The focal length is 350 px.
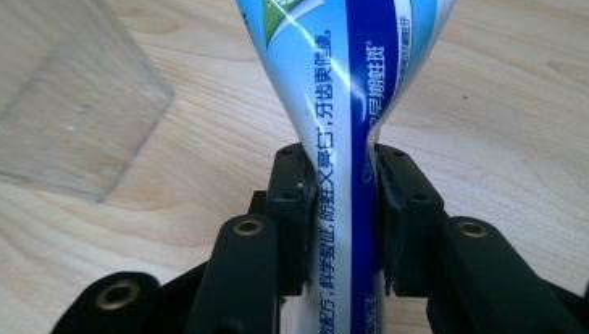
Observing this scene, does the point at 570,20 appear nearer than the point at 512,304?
No

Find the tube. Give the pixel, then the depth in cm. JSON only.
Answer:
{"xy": [349, 89], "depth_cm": 8.0}

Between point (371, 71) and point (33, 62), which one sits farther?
point (33, 62)

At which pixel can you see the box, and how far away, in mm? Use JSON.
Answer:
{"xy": [58, 89], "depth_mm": 145}

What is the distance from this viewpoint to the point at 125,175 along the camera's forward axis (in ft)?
0.675

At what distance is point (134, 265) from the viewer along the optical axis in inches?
7.46

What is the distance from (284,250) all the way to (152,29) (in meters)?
0.211

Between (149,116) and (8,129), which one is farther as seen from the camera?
(149,116)

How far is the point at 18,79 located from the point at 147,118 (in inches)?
2.94

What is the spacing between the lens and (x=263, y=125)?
7.98 inches

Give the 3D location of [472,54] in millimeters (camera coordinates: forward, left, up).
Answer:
(198, -104, 66)

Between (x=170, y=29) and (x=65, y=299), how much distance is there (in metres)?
0.170

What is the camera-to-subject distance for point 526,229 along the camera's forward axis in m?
0.166

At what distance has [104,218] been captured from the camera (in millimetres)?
200

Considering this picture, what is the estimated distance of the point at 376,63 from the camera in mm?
79

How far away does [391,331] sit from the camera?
0.534ft

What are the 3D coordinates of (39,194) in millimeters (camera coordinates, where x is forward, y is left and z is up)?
(210, 148, -16)

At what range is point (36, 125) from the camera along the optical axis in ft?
0.472

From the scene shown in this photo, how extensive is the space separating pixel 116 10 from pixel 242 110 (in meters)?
0.124
